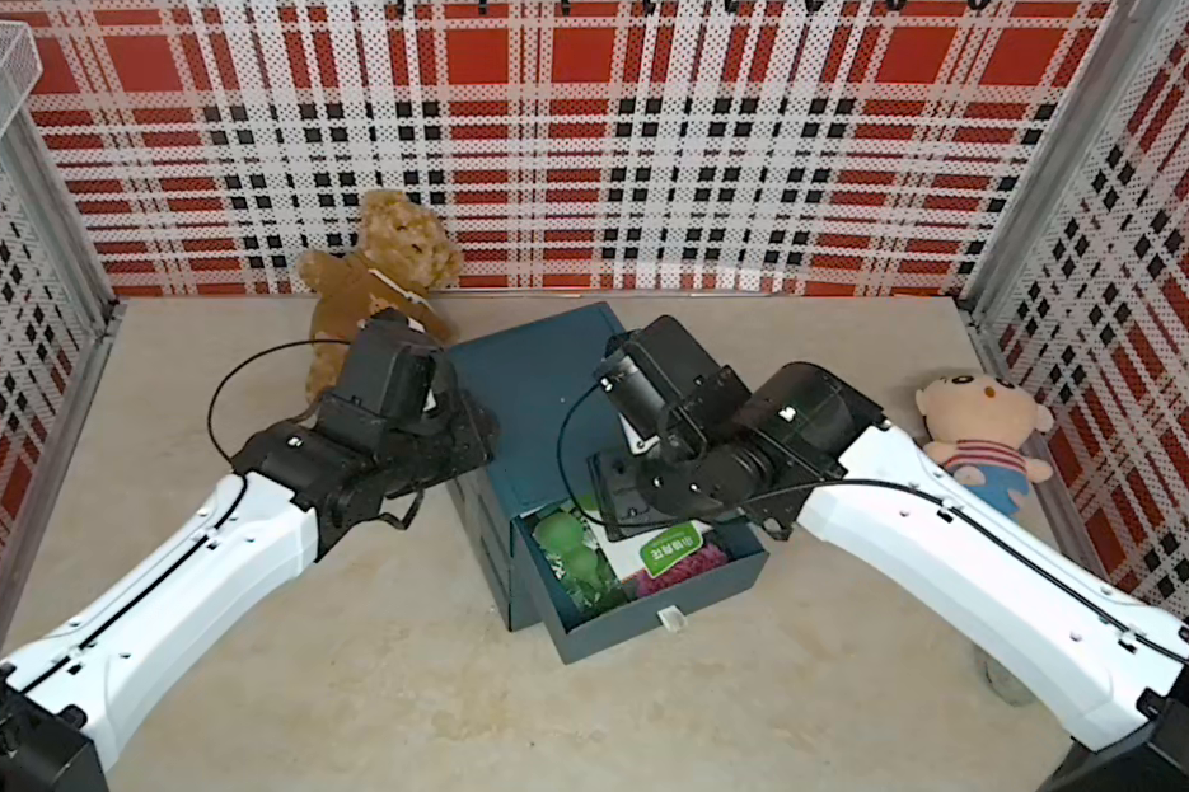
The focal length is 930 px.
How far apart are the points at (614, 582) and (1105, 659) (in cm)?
41.4
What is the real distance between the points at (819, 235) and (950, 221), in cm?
16.1
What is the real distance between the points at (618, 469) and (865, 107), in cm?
63.8
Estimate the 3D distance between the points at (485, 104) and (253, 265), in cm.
40.0
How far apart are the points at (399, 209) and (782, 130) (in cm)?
46.8
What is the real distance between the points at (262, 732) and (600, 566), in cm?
37.1
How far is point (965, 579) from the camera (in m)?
0.460
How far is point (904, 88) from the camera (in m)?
1.046
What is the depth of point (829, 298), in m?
1.263
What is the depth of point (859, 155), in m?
1.124
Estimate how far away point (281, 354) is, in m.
0.711
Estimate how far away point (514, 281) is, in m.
1.291
